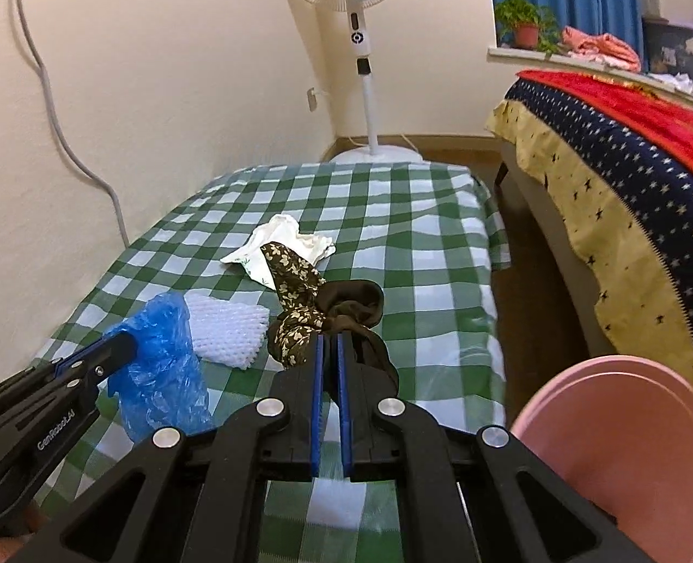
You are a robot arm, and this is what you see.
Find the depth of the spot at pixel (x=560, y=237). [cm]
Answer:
56.1
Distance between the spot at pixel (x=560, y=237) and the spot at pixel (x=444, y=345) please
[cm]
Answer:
49.2
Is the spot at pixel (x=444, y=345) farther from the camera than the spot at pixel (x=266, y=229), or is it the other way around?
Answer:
spot at pixel (x=266, y=229)
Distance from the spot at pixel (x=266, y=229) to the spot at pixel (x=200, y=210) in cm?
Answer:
16.7
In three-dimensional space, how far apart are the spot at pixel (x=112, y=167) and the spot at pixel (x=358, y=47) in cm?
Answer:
103.1
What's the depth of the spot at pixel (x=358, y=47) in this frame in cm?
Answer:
101.7
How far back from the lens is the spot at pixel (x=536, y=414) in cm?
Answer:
20.3
